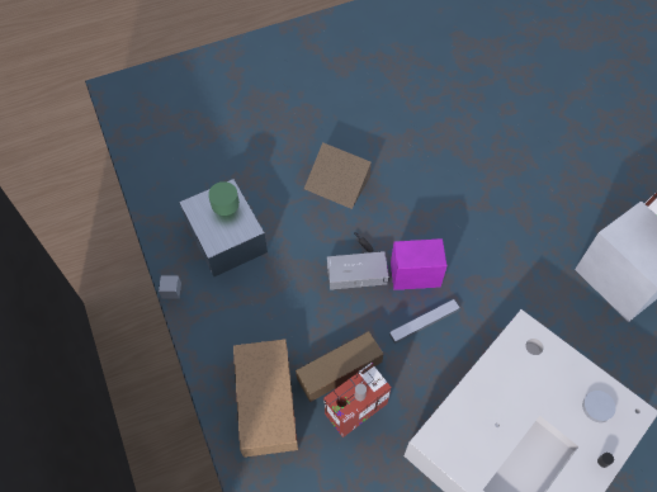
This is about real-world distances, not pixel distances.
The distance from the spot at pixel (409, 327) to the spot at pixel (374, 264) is 94 mm.
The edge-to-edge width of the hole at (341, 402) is 12 mm.
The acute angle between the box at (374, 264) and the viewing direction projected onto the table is 85 degrees.
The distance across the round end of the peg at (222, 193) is 37 mm.
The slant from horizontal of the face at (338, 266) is 0 degrees.
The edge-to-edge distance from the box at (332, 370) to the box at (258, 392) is 8 mm.
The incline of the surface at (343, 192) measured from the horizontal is 32 degrees.
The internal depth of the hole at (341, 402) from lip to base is 17 mm.
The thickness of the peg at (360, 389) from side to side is 12 mm.
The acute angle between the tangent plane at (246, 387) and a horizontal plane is 0 degrees.
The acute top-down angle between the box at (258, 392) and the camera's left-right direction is 83 degrees.
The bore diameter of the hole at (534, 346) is 21 mm.
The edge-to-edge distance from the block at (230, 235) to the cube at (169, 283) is 41 mm.
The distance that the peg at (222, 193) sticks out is 24 mm.
